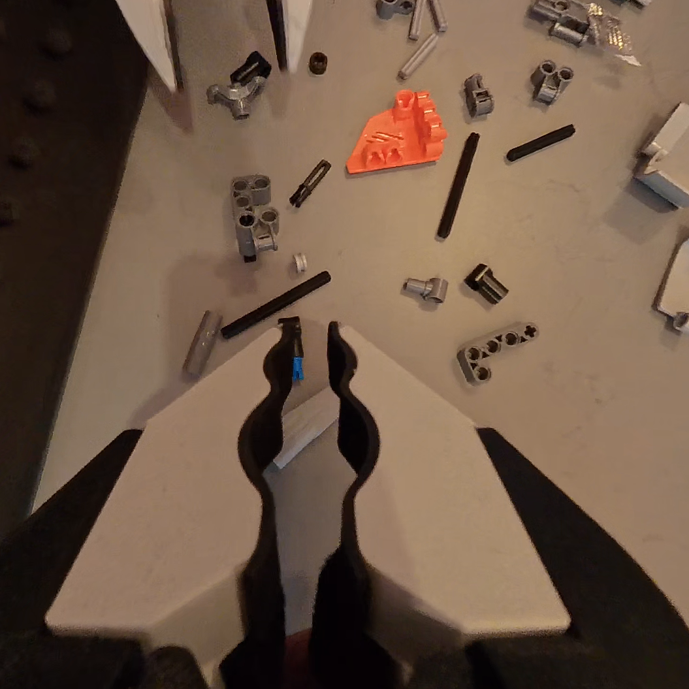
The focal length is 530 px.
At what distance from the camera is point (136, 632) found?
59 millimetres

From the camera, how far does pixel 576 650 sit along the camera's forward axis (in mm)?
61

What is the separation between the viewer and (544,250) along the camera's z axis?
0.738 feet

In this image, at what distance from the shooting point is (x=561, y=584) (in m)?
0.068

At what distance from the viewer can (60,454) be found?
180 millimetres

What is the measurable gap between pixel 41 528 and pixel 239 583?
0.030 m

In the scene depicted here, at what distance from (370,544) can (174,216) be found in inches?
6.66

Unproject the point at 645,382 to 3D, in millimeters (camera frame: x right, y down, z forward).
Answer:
(119, 17, 218)

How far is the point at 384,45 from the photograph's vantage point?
0.234 meters

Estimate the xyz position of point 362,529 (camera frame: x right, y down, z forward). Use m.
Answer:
(0.002, 0.027, 0.074)

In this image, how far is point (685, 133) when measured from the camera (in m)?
0.240

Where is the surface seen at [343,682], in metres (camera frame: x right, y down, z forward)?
(-0.001, 0.120, 0.177)

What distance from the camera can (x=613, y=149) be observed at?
9.42 inches

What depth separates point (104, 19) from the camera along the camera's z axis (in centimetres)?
19.6
